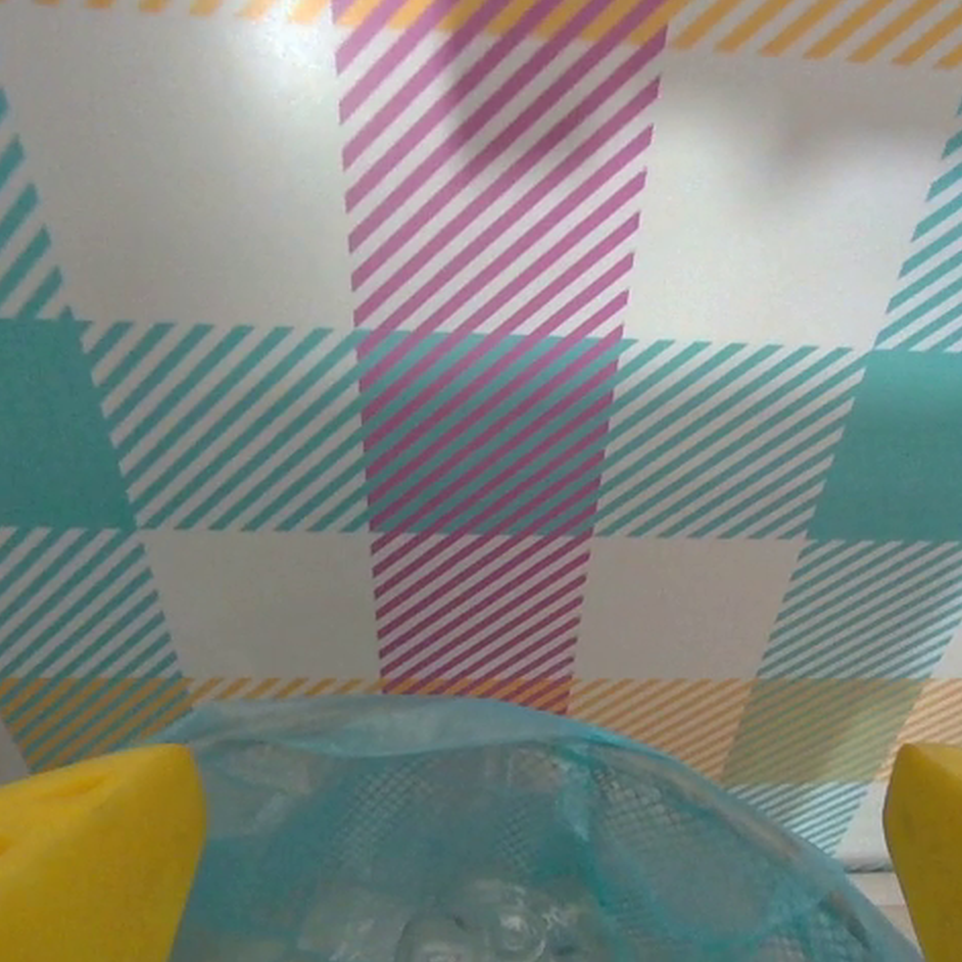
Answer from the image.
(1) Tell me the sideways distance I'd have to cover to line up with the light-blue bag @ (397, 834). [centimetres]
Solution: 3.8 centimetres left
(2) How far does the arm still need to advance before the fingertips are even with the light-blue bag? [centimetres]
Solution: 8.2 centimetres
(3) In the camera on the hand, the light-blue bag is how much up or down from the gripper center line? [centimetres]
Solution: 10.4 centimetres down
